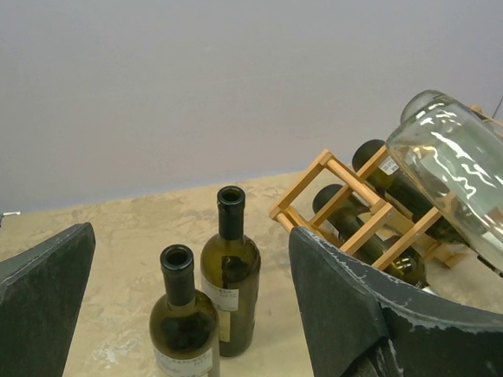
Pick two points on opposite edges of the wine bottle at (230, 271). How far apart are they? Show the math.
Physical size ≈ 6.7 cm
Edge pixels: (201, 271), (258, 271)
Size in the image = 258 - 201 = 57 px
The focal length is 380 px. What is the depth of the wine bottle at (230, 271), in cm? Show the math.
Depth = focal length * physical size / size in the image = 380 * 6.7 / 57 = 44.7 cm
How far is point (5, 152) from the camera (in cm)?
72.1
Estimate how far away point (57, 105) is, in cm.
68.4
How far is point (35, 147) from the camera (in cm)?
72.6
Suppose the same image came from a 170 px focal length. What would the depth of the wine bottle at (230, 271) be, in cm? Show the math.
Depth = focal length * physical size / size in the image = 170 * 6.7 / 57 = 20.0 cm
